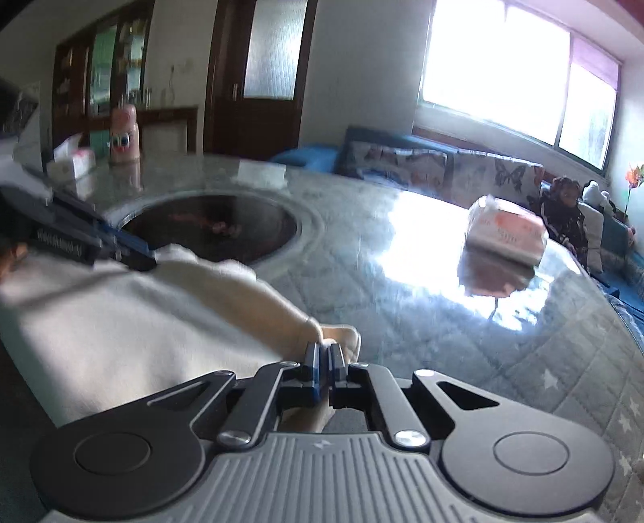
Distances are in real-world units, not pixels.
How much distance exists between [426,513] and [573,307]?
1.288 ft

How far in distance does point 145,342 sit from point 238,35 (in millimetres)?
2810

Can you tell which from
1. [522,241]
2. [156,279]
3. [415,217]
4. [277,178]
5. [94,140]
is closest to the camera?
[156,279]

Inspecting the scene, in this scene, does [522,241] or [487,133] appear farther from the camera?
[487,133]

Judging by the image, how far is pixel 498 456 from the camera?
0.144 feet

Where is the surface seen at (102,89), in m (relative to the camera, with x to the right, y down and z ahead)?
(-3.061, -2.649, 2.685)

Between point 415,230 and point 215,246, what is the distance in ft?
0.868

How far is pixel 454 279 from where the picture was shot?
0.294 metres

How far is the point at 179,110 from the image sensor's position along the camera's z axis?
191.7 centimetres

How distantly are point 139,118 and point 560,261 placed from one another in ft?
7.664

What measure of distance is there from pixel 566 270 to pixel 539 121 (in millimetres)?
2614

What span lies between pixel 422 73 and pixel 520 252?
1.860m

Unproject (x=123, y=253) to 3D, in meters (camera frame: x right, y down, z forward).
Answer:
(-0.153, -0.020, 0.194)

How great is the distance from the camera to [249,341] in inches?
6.37

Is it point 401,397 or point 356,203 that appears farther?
point 356,203

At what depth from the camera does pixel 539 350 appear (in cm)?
21.0

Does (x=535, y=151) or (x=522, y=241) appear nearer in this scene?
(x=522, y=241)

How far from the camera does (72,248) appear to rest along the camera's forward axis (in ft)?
0.443

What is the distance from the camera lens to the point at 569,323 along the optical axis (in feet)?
0.815

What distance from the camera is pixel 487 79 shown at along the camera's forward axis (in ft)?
6.246

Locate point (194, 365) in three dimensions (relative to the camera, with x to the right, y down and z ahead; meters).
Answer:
(-0.065, 0.044, 0.138)

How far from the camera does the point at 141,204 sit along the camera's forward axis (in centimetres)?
37.9

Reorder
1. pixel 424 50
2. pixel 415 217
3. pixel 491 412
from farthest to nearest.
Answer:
pixel 424 50 > pixel 415 217 > pixel 491 412
